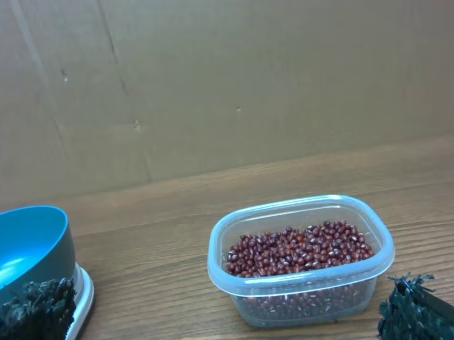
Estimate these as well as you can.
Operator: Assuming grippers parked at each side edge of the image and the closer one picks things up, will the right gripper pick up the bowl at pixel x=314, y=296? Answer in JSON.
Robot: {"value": "yes"}
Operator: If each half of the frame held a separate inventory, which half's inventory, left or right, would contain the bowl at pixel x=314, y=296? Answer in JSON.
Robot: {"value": "right"}
